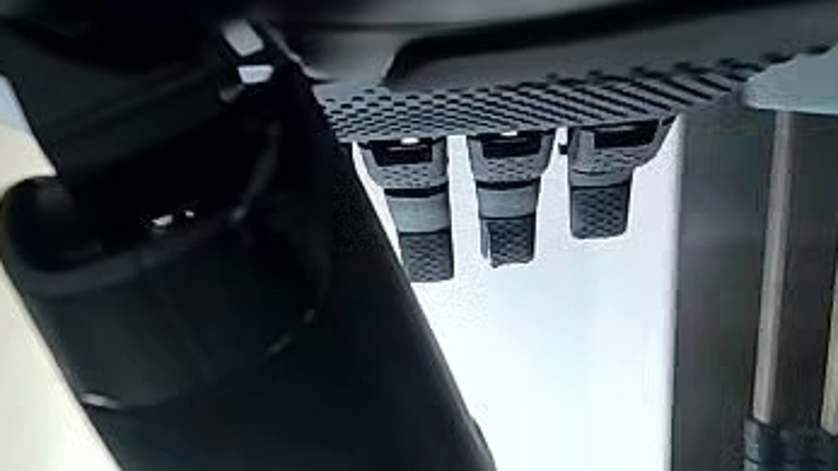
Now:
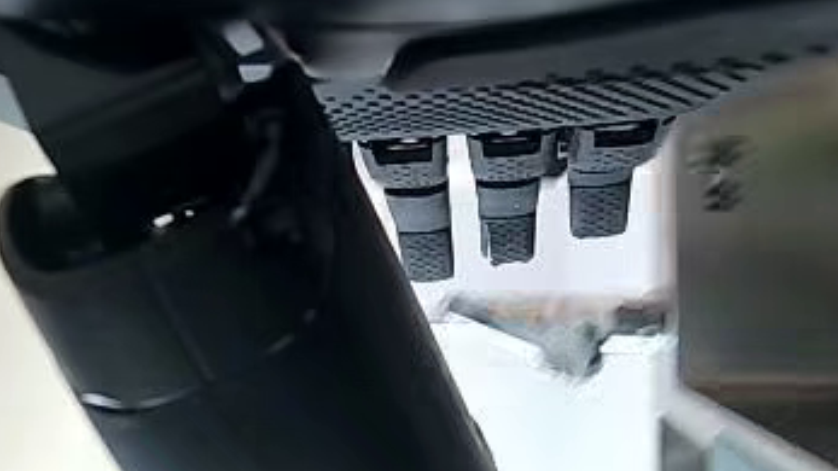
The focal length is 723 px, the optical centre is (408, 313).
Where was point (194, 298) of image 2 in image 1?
on the gripper
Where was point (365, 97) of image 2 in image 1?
on the gripper
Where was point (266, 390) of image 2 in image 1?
on the gripper
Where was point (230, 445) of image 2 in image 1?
on the gripper
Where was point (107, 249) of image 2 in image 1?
on the gripper
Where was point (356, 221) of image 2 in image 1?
on the gripper
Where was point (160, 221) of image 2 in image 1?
on the gripper
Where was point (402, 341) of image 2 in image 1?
on the gripper
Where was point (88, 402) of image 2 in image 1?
on the gripper
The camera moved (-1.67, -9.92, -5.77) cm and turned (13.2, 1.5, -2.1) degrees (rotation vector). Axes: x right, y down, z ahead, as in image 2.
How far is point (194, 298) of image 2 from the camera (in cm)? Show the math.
Same point in image 1: it moves with the camera, so can't triangulate
Depth by eye ~ 6.1 cm
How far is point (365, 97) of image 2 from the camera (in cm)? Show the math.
Same point in image 1: it moves with the camera, so can't triangulate
Depth by eye ~ 7.8 cm
